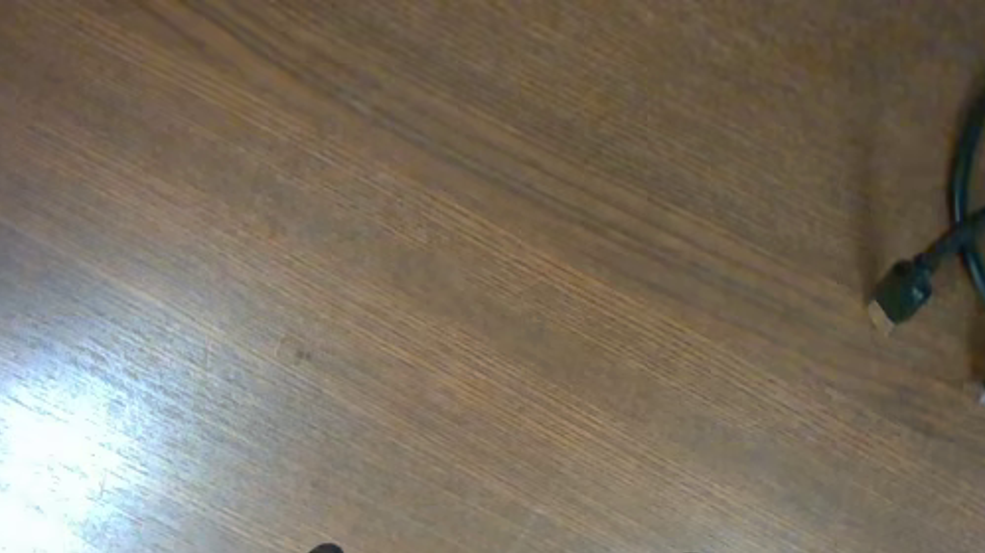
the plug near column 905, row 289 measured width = 18 mm
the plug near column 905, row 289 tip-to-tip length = 27 mm
